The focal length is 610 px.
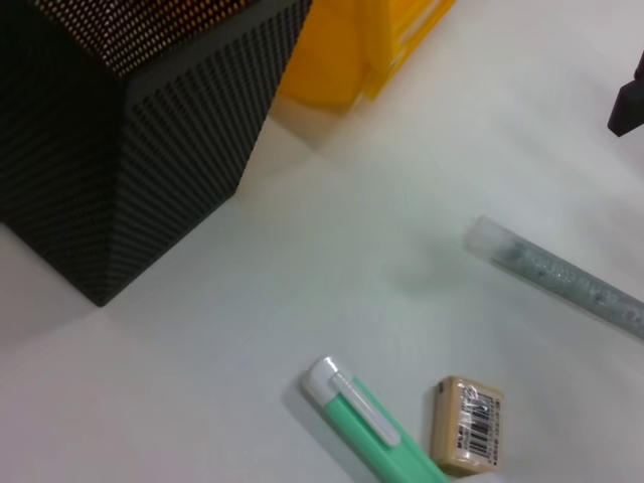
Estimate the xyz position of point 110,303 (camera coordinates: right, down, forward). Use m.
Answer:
(-0.069, 0.020, 0.207)

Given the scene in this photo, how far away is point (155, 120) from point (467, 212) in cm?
18.2

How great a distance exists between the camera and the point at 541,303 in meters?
0.27

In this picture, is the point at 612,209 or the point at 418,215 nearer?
the point at 418,215

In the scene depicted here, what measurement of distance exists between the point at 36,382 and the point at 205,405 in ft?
0.17

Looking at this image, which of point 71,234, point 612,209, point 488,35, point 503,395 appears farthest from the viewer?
point 488,35

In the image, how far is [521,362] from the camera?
25.3 cm

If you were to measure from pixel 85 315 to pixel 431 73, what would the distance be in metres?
0.22

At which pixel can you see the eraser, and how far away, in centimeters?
[465, 426], 21.4 centimeters

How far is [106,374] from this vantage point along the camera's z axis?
196 millimetres

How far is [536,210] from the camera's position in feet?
0.99

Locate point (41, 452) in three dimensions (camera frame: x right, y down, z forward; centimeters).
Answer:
(-7.9, 6.1, 17.9)

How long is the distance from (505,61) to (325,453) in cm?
25.1

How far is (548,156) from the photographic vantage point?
0.33 m

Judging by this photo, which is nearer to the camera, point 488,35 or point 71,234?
point 71,234

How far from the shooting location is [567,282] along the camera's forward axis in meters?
0.27

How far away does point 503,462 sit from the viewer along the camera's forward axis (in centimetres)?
22.8

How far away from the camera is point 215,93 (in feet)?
0.51
